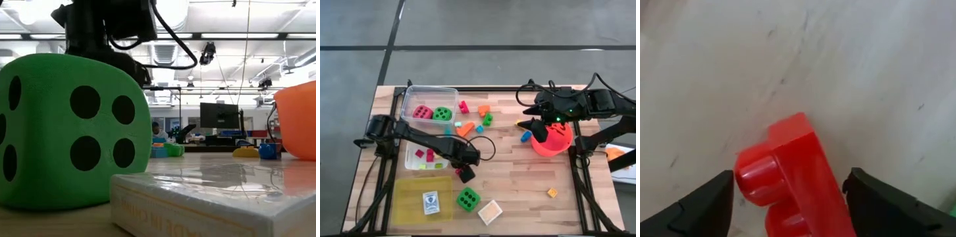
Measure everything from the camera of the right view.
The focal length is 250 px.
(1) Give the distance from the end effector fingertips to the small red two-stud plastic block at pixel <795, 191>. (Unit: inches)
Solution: Looks like 0.5 in.
